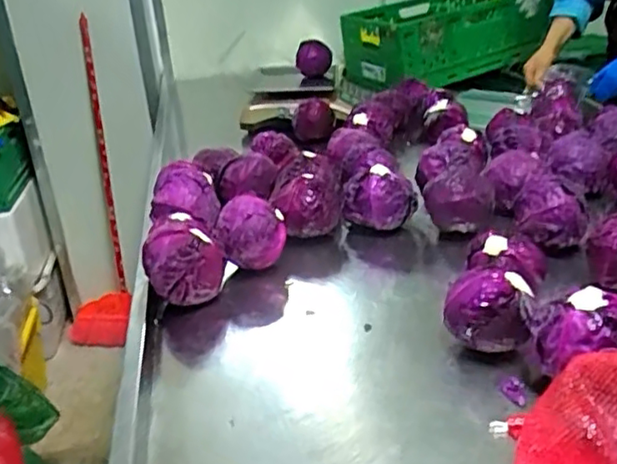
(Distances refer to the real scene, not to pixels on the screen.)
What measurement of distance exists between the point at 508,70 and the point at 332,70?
0.582 meters

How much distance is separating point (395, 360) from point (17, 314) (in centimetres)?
139.5

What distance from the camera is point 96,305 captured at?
2.090m

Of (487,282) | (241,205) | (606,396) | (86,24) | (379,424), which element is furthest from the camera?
(86,24)

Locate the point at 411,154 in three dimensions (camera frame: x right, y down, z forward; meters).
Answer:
(0.216, -0.162, 1.348)

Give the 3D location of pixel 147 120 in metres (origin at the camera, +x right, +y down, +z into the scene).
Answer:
(-0.434, -0.299, 1.724)

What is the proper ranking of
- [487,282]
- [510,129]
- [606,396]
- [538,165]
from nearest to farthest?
1. [606,396]
2. [487,282]
3. [538,165]
4. [510,129]

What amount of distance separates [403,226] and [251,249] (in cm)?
29.4

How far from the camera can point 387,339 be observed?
0.777m

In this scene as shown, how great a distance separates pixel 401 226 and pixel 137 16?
0.975 m

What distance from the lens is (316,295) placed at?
0.886 metres

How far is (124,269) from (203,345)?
1.191 meters

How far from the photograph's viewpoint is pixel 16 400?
4.524 feet

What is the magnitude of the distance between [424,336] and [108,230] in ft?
4.658

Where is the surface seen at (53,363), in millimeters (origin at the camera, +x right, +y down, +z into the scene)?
(-801, 413, 2017)

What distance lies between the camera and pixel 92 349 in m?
2.071

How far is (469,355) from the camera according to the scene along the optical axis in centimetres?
74.7

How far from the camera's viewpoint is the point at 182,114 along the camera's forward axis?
202.0 centimetres

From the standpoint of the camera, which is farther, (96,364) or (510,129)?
(96,364)

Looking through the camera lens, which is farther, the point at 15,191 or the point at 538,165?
the point at 15,191

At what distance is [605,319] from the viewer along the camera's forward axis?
62.2 cm

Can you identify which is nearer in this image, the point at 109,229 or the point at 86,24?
the point at 86,24

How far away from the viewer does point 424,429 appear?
61.9cm
